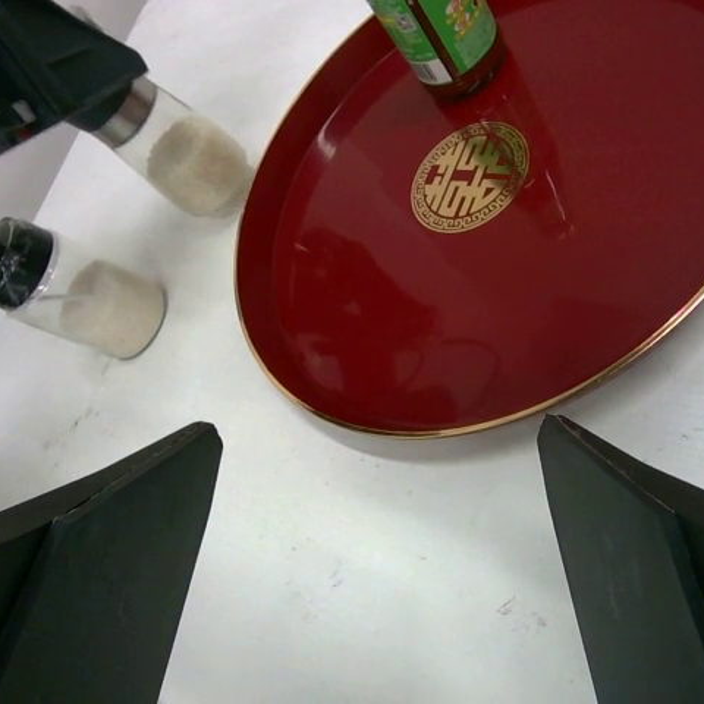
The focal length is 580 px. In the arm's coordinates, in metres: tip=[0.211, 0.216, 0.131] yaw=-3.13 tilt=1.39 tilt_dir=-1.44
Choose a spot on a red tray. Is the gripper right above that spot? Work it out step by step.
Red tray: at (615, 220)
Spot straight below the gripper: (535, 512)
Error right in the picture ≈ 0.056 m
Error up in the picture ≈ 0.119 m
Picture right, in the arm's axes = (cos(yaw), sin(yaw)) = (cos(-3.13), sin(-3.13)) = (-1.000, -0.012)
Picture up, in the arm's axes = (-sin(yaw), cos(yaw)) = (0.012, -1.000)
Move = error right × picture right + error up × picture up = 0.056 × (-1.000, -0.012) + 0.119 × (0.012, -1.000) = (-0.055, -0.120) m
Goal = tip + move = (0.211, 0.216) + (-0.055, -0.120) = (0.156, 0.096) m
Distance to move = √((-0.055)² + (-0.120)²) = 0.132 m
Lined up (within 0.02 m)? 0.132 ≥ 0.02, so no
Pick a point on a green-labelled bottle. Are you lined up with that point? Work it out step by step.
Green-labelled bottle: at (442, 34)
Spot straight below the gripper: (535, 512)
Error right in the picture ≈ 0.002 m
Error up in the picture ≈ 0.235 m
Picture right, in the arm's axes = (cos(yaw), sin(yaw)) = (cos(-3.13), sin(-3.13)) = (-1.000, -0.012)
Picture up, in the arm's axes = (-sin(yaw), cos(yaw)) = (0.012, -1.000)
Move = error right × picture right + error up × picture up = 0.002 × (-1.000, -0.012) + 0.235 × (0.012, -1.000) = (0.001, -0.235) m
Goal = tip + move = (0.211, 0.216) + (0.001, -0.235) = (0.212, -0.019) m
Distance to move = √(0.001² + (-0.235)²) = 0.235 m
Lined up (within 0.02 m)? 0.235 ≥ 0.02, so no
